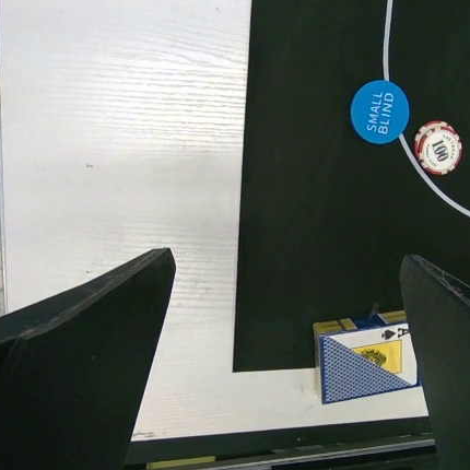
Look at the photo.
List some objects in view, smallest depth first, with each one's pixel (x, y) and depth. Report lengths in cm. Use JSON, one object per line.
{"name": "blue small blind button", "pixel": [379, 109], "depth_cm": 34.5}
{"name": "red white poker chip", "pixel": [437, 147], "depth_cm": 36.1}

